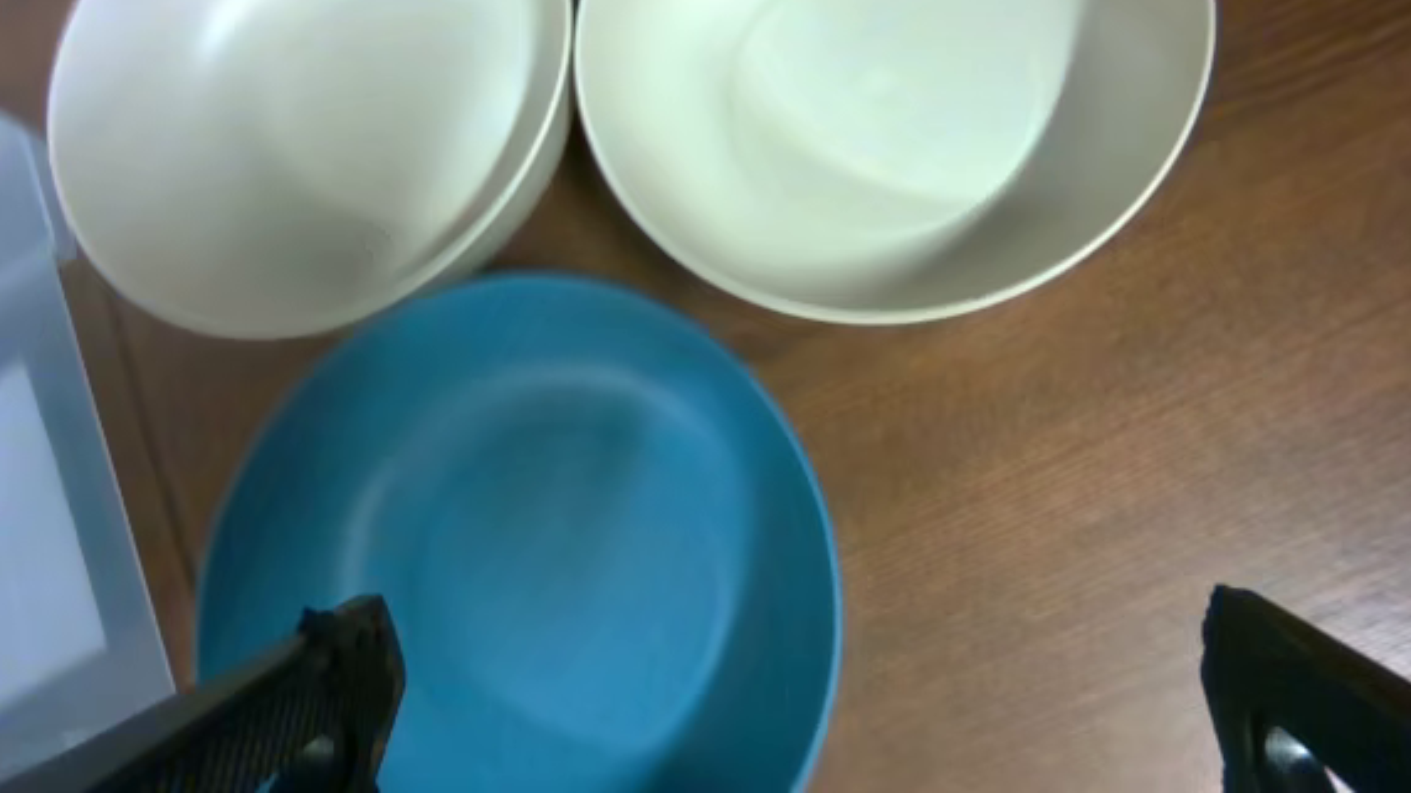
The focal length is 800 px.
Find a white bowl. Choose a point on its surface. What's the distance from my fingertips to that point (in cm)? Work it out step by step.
Where the fingertips would meet: at (779, 639), depth ~ 9.5 cm
White bowl: at (307, 104), depth ~ 34.2 cm
Ahead = object depth - fingertip depth = 34.2 - 9.5 = 24.7 cm
Right of the fingertips ~ -20.3 cm
Down from the fingertips ~ -13.8 cm
Distance = sqrt(ahead**2 + right**2 + down**2) = sqrt(24.7**2 + (-20.3)**2 + (-13.8)**2) = 34.8 cm
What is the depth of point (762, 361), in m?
0.289
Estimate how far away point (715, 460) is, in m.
0.282
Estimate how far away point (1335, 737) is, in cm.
6.8
